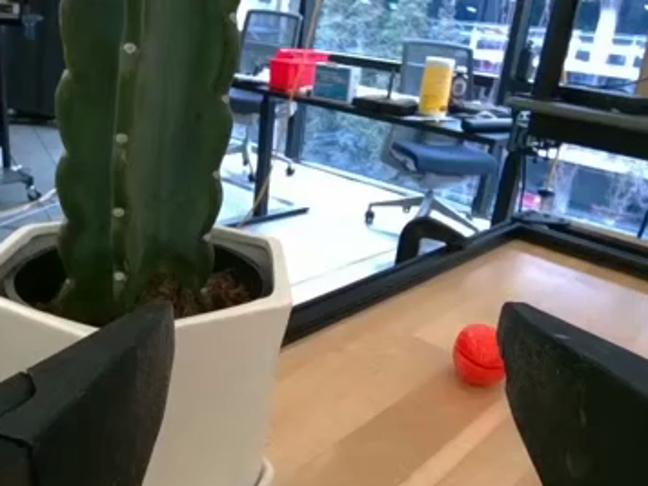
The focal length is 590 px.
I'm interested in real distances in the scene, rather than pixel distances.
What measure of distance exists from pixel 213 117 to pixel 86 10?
0.188 ft

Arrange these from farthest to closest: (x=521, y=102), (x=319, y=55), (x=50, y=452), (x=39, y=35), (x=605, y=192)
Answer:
1. (x=39, y=35)
2. (x=605, y=192)
3. (x=319, y=55)
4. (x=521, y=102)
5. (x=50, y=452)

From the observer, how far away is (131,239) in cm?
22.3

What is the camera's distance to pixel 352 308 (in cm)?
53.5

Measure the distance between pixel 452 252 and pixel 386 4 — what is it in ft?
11.464

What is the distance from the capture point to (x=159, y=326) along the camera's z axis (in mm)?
95

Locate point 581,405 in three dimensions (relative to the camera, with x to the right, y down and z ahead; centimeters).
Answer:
(3.5, 2.2, 8.4)

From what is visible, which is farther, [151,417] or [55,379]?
[151,417]

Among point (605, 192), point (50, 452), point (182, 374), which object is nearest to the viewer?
point (50, 452)

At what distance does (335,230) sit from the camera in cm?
302.6

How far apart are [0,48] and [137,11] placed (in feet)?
10.598

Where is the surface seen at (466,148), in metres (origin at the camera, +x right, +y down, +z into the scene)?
(0.640, -0.428, 2.698)

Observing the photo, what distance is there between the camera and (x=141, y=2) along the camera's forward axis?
0.620 ft

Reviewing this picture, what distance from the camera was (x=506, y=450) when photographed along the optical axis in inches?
15.10

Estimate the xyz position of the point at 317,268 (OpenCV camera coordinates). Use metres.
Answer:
(-0.033, 0.109, 2.549)

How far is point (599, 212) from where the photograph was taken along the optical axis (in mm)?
3116

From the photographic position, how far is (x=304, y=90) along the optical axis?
226.7 cm

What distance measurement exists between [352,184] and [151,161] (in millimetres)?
3673

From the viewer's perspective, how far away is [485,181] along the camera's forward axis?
10.131ft

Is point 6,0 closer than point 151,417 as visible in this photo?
No

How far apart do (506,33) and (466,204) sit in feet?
3.448

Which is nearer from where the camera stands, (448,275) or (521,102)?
(448,275)

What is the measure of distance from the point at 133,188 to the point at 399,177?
138.14 inches
